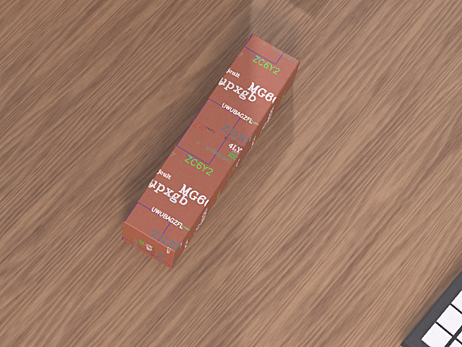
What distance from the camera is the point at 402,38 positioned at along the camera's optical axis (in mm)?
1075

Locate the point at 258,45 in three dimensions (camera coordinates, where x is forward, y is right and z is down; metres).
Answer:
(1.014, 0.021, -0.101)

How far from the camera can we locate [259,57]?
1010 mm

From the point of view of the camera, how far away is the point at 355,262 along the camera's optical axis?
990 millimetres

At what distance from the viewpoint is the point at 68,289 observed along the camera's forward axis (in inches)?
37.67

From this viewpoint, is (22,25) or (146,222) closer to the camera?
(146,222)

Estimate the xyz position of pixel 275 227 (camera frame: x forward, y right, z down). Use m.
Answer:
(0.995, 0.034, 0.041)

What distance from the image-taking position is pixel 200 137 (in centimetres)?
97.7

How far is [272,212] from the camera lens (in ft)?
3.28

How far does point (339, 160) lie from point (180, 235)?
15.7 cm

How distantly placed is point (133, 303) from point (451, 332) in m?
0.24

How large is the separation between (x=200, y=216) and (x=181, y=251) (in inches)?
1.21

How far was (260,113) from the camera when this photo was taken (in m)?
0.99

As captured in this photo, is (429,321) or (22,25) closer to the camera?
(429,321)

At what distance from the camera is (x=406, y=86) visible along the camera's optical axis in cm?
105.7

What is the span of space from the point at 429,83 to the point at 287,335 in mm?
250
